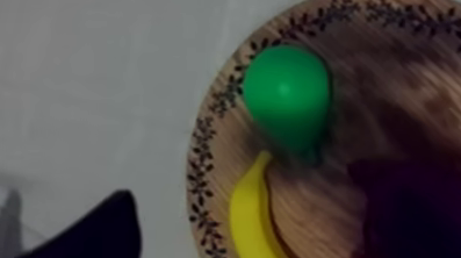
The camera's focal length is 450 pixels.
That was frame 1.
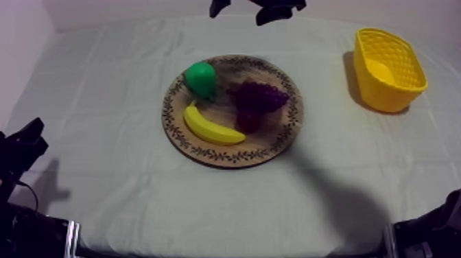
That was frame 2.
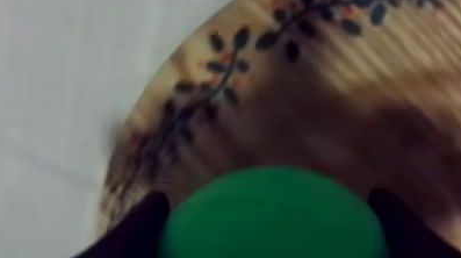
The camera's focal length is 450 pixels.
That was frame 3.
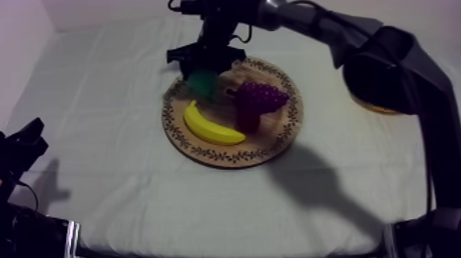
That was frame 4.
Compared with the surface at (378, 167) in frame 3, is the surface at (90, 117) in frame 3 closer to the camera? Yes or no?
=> no
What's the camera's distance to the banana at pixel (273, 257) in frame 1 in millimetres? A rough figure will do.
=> 331
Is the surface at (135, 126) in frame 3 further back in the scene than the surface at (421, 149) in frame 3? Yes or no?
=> yes
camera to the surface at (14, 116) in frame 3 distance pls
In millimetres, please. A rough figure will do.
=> 222
